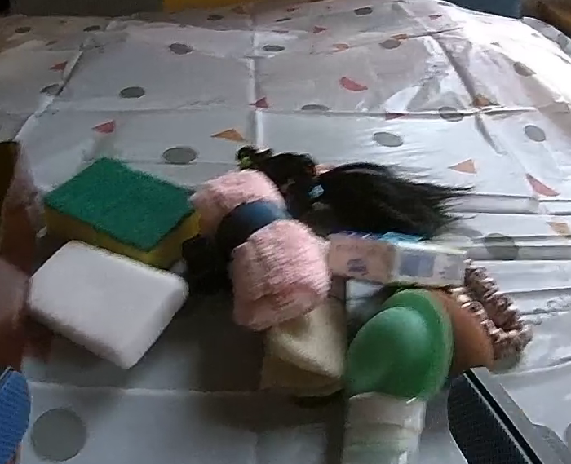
[request] Does the surface at (126, 328) or the surface at (539, 302) sit farther from the camera?
[reply] the surface at (539, 302)
[request] Give the pixel coordinates of the beige cloth.
[reply] (307, 342)
[request] depth of the white sponge block
[reply] 0.261 metres
[request] Find the distance between the surface at (65, 374) and the surface at (194, 134).
[reply] 0.281 metres
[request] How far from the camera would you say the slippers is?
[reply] not in frame
[request] At which pixel can you see the white bottle, and how far away, in meters?
[reply] (397, 355), 0.222 metres
